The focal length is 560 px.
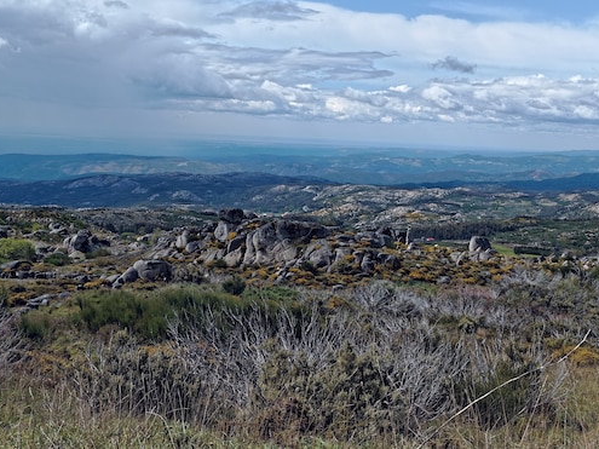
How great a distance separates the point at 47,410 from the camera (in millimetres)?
5156

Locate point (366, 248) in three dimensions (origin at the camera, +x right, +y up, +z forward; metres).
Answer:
(3.66, -1.33, 30.45)

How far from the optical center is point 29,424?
452 cm

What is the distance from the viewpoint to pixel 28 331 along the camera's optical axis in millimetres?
10870

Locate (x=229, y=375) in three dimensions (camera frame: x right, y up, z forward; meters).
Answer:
(-0.82, -1.77, 6.54)

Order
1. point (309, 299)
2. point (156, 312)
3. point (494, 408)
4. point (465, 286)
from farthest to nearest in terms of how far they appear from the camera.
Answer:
point (465, 286) > point (309, 299) > point (156, 312) > point (494, 408)

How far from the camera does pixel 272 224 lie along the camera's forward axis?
32.4 m

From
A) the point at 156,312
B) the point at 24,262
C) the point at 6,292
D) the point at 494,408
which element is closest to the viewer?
the point at 494,408

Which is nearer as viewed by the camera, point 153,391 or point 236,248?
point 153,391

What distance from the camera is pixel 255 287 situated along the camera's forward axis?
2107 cm

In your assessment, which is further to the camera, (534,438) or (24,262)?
(24,262)

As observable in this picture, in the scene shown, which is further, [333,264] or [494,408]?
[333,264]

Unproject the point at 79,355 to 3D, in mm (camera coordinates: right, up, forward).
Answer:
(-3481, -2071, 8976)

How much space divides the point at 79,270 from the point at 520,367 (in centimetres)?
2584

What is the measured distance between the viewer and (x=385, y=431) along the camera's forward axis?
458 cm

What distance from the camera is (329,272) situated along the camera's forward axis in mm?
26852

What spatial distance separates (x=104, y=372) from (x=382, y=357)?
2.93 m

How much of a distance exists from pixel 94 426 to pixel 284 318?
4.10 m

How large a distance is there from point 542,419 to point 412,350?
5.86 feet

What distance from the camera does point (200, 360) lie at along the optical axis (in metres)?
7.19

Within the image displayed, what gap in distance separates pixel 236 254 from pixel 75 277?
8907 millimetres

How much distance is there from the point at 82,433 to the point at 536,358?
16.9ft

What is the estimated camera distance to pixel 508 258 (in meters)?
37.8
